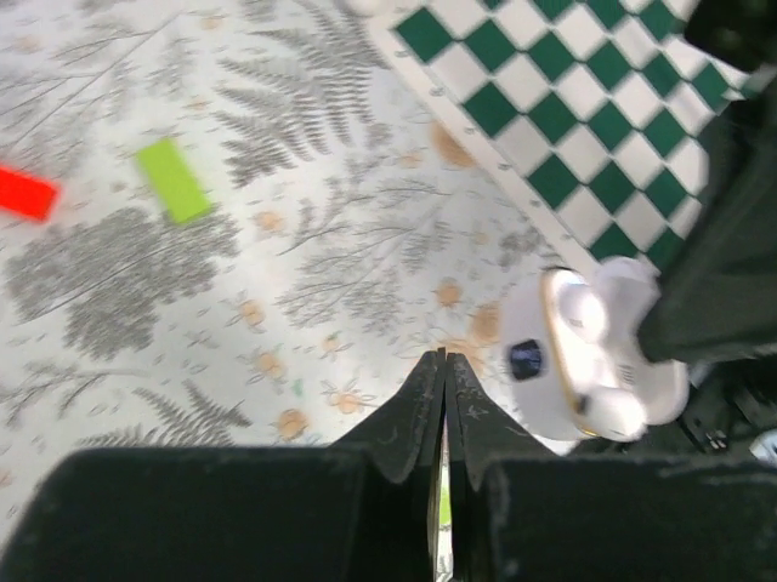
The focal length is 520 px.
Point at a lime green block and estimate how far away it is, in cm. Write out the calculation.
Position in the image: (171, 181)
Edges: (151, 144), (194, 218)
Span in the image = sqrt((194 - 151)^2 + (218 - 144)^2) = 86 px
Actual span ≈ 5.3 cm
Depth = focal length * actual span / span in the image = 520 * 5.3 / 86 = 32.0 cm
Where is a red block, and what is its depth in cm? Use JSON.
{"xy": [11, 190], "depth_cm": 29.9}
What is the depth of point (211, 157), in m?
0.343
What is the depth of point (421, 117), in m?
0.387
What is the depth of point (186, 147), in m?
0.339
